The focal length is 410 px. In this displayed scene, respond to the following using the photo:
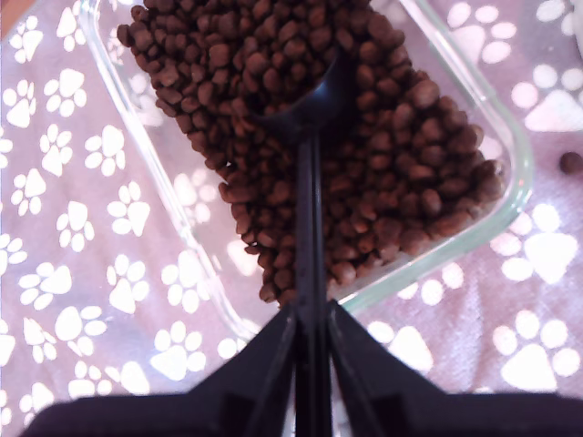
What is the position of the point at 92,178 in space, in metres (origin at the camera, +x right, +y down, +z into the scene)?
(-0.128, -0.028, 0.259)

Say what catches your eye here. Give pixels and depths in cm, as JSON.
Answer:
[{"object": "cat food", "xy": [365, 174], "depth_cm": 16.1}, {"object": "spoon", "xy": [311, 181], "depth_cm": 15.1}]

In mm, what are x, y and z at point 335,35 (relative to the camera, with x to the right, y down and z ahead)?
(15, -74, 163)

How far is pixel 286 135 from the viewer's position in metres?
0.17

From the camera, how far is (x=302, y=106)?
157mm

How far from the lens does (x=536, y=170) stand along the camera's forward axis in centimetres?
17.3

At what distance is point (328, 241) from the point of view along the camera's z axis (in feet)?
0.53

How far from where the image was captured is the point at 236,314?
0.22 meters

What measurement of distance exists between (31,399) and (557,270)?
0.31m

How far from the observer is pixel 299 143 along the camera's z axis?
6.50 inches

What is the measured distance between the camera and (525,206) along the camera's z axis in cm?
17.3

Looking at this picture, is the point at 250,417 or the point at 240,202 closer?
the point at 250,417

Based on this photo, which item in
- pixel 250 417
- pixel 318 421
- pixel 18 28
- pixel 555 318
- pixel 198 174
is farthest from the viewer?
pixel 18 28

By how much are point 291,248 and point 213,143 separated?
0.06 metres

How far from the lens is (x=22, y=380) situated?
0.882 ft

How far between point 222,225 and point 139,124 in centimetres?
8.4

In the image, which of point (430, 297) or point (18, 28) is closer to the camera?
point (430, 297)
